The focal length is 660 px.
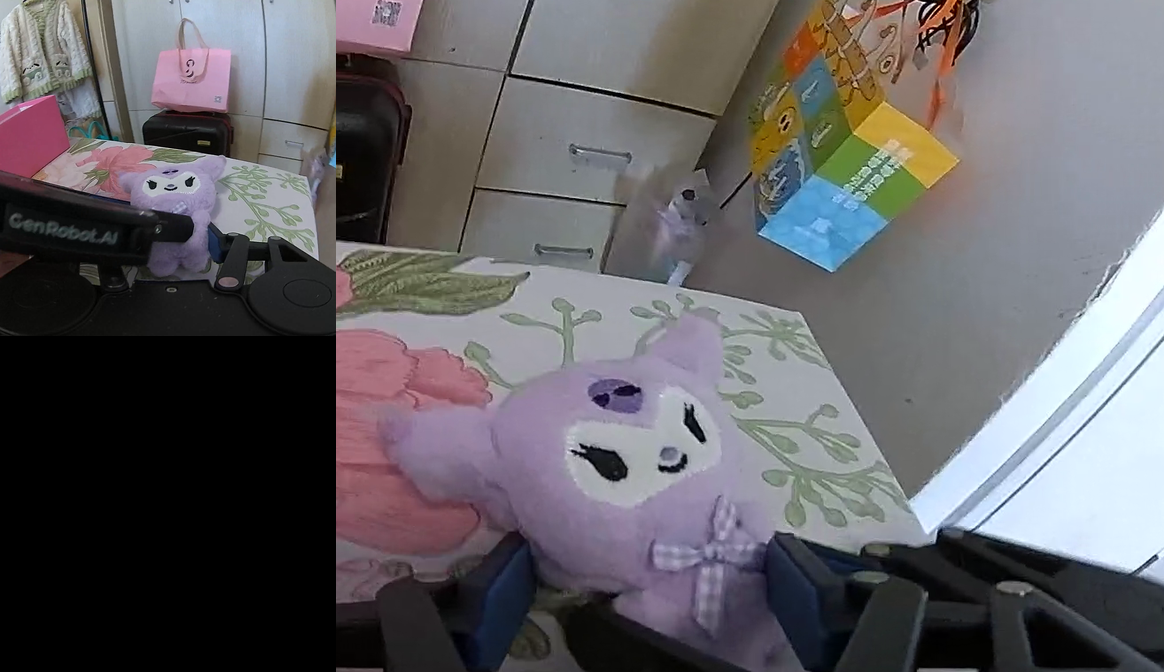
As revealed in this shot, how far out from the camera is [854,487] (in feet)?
0.85

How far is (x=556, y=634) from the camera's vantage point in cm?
14.9

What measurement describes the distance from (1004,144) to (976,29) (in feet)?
0.47

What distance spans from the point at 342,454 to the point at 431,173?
808mm

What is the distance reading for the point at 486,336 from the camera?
0.22m

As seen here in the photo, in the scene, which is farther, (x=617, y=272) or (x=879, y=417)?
(x=617, y=272)

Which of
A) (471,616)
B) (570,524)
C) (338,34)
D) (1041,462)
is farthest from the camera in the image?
(1041,462)

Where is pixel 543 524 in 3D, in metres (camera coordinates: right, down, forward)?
(-0.045, 0.042, 0.137)

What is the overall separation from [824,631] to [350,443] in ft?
0.45

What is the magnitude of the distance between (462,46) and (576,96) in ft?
0.60

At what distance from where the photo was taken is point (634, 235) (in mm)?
1029

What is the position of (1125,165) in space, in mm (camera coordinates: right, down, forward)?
(317, -145, 475)

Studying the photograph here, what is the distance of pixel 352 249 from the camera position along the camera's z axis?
0.22 metres

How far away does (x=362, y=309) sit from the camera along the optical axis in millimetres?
197

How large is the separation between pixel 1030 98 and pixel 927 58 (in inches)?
4.61

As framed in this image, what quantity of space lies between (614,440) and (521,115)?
32.58 inches

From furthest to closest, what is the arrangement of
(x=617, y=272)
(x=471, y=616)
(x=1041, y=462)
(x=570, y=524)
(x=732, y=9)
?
(x=617, y=272), (x=732, y=9), (x=1041, y=462), (x=570, y=524), (x=471, y=616)

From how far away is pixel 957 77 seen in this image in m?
0.63

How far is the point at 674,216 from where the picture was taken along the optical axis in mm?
983

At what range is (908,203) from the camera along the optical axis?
0.64 meters

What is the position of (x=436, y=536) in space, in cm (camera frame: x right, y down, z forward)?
(-8.1, 5.2, 15.3)

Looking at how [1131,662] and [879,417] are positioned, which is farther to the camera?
[879,417]

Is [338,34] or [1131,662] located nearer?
[1131,662]
